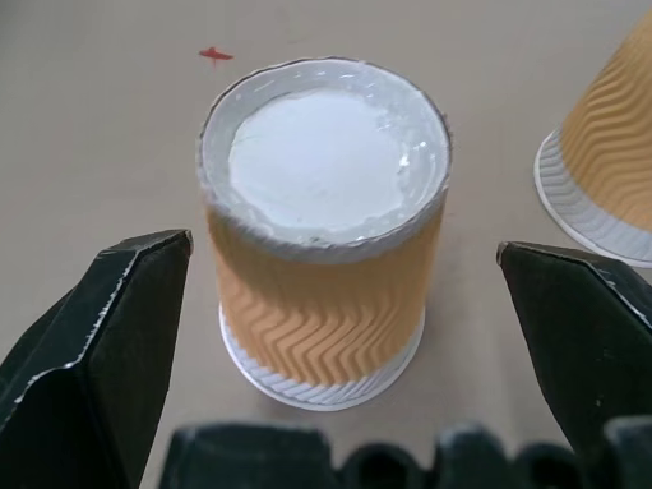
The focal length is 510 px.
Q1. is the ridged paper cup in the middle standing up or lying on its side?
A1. it's standing upside down on the table, with its base facing up.

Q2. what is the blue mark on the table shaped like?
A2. the mark on the table is actually red, and it looks roughly like a small cross or star.

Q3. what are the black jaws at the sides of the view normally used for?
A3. gripping and picking things up

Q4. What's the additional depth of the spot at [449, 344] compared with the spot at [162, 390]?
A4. About 9cm

